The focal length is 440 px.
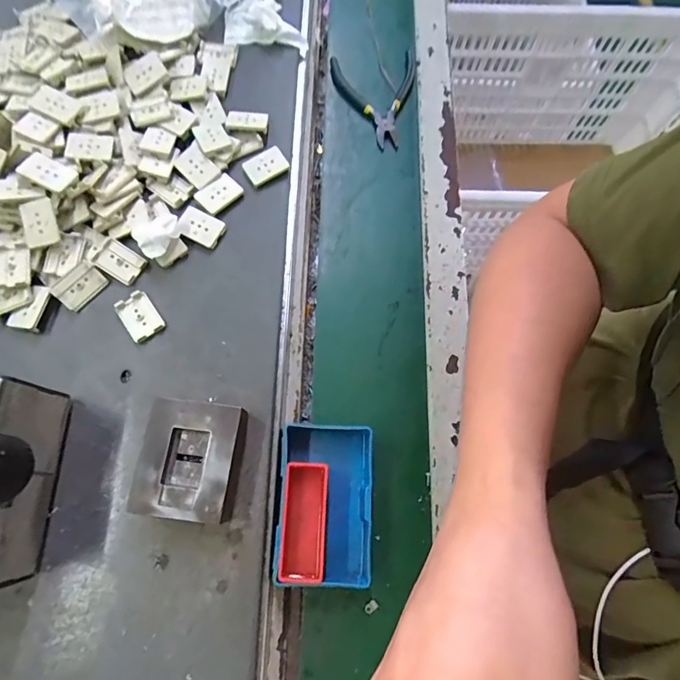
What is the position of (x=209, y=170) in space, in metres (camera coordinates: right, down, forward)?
(-0.117, -0.152, 0.399)

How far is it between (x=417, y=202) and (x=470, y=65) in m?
0.53

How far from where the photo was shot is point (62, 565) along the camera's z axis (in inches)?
12.45

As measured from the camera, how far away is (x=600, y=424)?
331mm

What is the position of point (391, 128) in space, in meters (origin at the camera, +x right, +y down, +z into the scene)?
(0.053, -0.219, 0.460)

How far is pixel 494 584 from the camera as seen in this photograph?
0.15 meters

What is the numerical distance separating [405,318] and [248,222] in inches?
6.51

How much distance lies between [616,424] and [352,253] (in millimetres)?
263

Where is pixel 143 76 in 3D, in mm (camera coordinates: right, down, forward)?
(-181, -242, 409)

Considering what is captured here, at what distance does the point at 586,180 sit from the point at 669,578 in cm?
26.5

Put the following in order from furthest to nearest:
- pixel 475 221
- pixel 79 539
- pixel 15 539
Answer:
pixel 475 221 → pixel 79 539 → pixel 15 539

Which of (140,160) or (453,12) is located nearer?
(140,160)

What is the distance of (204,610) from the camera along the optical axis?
1.009 ft

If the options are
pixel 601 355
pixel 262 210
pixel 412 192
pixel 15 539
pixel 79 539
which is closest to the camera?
pixel 15 539

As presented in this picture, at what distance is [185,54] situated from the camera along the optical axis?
0.44 meters

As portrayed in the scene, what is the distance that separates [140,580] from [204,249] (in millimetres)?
260

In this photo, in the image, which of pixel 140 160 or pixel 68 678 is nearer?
pixel 68 678

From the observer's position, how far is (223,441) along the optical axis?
12.56 inches

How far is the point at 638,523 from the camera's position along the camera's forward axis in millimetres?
311

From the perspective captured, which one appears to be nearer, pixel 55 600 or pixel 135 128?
pixel 55 600

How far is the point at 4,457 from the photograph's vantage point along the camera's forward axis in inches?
8.11

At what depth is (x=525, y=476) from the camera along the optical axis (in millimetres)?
178

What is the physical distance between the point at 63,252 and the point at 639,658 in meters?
0.56
